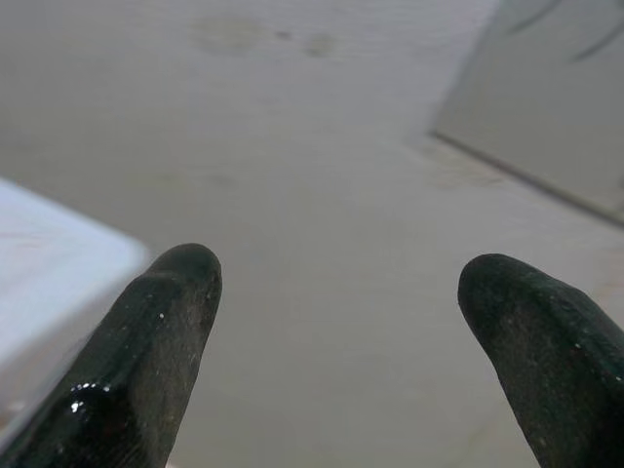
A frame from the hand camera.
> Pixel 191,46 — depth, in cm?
43.7 centimetres
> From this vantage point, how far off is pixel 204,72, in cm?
44.7 centimetres
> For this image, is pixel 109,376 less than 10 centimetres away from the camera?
Yes
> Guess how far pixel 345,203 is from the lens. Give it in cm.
48.6 centimetres
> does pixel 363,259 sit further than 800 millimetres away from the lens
No
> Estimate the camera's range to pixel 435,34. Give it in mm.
403 millimetres
